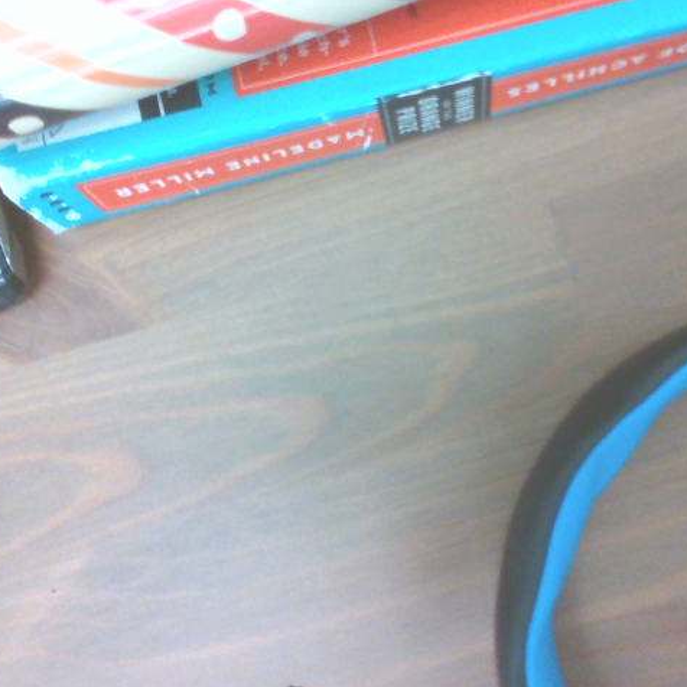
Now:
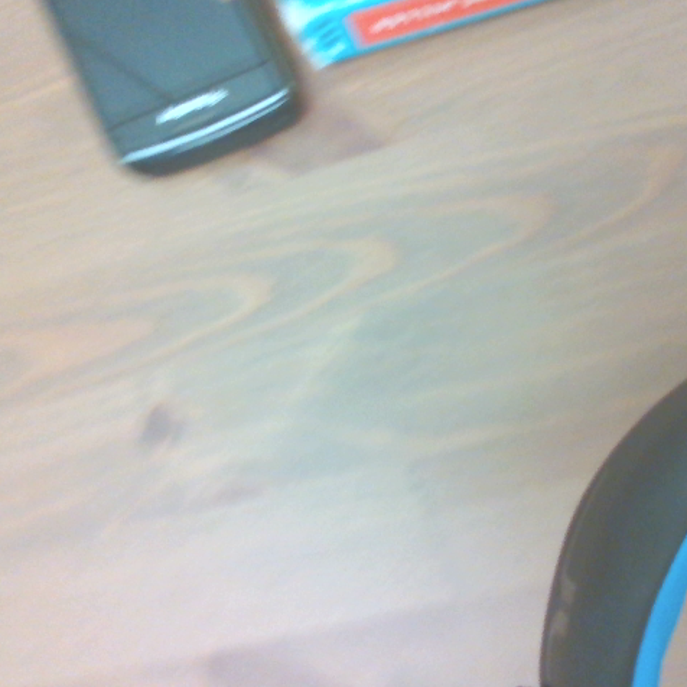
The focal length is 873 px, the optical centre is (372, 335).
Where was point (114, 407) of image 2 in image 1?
out of view
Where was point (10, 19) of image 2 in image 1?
out of view
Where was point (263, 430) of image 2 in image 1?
out of view
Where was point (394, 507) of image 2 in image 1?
out of view
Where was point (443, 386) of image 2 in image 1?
[187, 638]
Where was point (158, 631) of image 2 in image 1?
out of view
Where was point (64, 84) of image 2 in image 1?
out of view
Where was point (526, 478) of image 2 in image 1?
out of view
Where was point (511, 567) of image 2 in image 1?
out of view
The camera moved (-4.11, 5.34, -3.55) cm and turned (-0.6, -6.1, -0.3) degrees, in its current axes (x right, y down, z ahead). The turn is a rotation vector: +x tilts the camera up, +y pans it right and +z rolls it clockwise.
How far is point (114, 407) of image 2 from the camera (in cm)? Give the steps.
Same point in image 1: out of view, so can't triangulate
Depth ≈ 26.1 cm
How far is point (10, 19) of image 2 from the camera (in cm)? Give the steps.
Same point in image 1: out of view, so can't triangulate
Depth ≈ 26.6 cm
